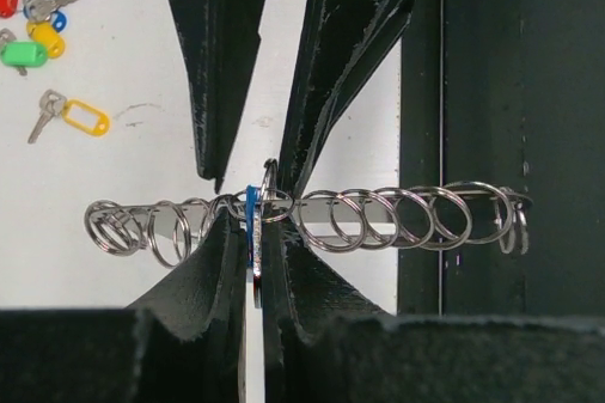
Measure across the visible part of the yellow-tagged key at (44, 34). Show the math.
Real span ~ 4.1 cm
Opposite edges: (33, 22), (62, 53)
Apparent span = sqrt((62 - 33)**2 + (53 - 22)**2) = 42 px
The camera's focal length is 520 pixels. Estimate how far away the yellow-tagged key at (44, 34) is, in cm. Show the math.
Depth = focal length * real span / apparent span = 520 * 4.1 / 42 = 50.8 cm
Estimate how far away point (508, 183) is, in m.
0.421
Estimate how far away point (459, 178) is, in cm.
42.7
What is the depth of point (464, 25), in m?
0.444
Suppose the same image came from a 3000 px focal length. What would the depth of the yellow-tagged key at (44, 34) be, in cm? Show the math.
Depth = focal length * real span / apparent span = 3000 * 4.1 / 42 = 292.9 cm
